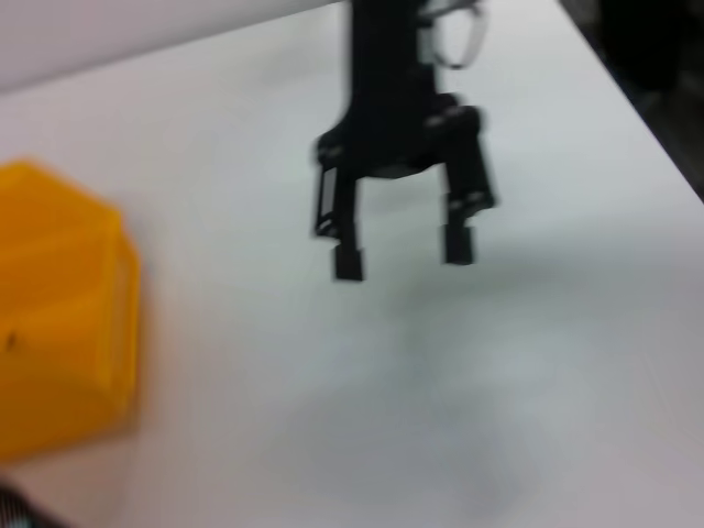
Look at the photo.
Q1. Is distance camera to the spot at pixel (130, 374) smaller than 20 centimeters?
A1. No.

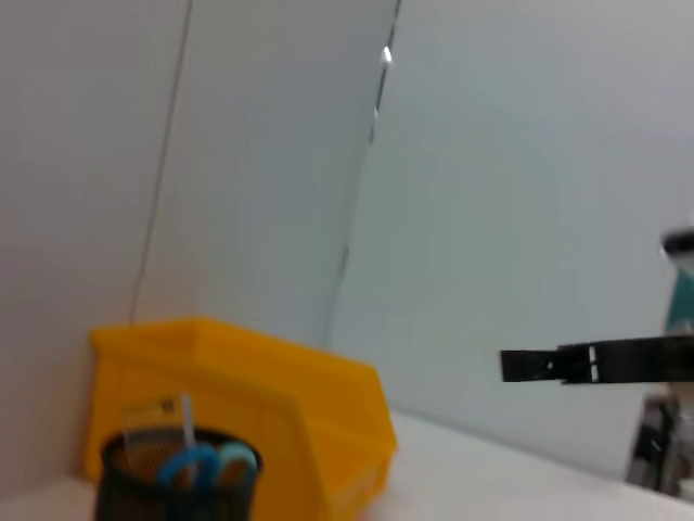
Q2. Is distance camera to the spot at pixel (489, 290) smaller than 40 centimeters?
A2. No.

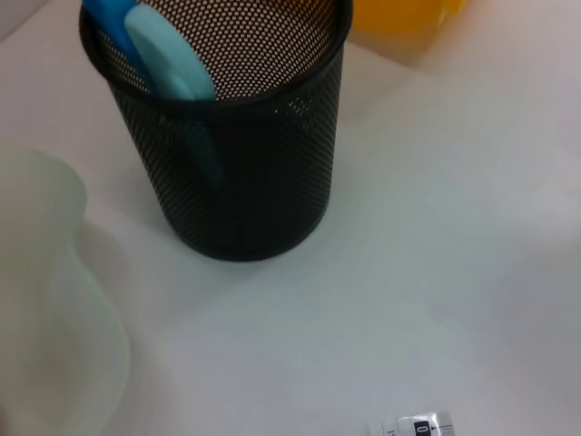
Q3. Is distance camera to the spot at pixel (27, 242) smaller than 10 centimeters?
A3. No.

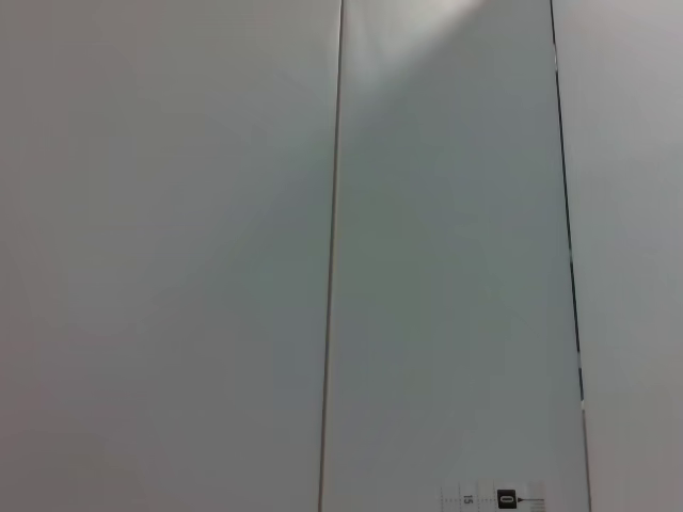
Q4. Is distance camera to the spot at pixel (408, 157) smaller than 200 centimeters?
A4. Yes.

